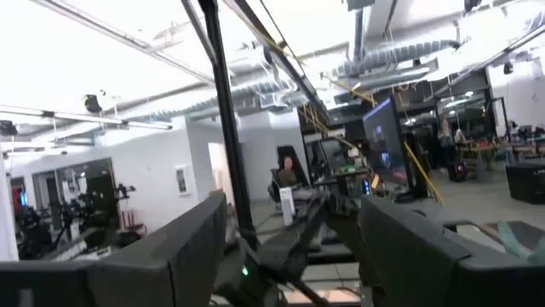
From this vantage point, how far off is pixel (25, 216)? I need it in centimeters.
377.6
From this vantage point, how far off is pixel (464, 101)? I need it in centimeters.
521.6
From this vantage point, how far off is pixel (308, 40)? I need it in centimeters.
417.8
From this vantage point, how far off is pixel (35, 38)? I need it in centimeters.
300.8
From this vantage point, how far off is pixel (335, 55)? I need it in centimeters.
456.0
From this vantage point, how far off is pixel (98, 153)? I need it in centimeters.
525.5
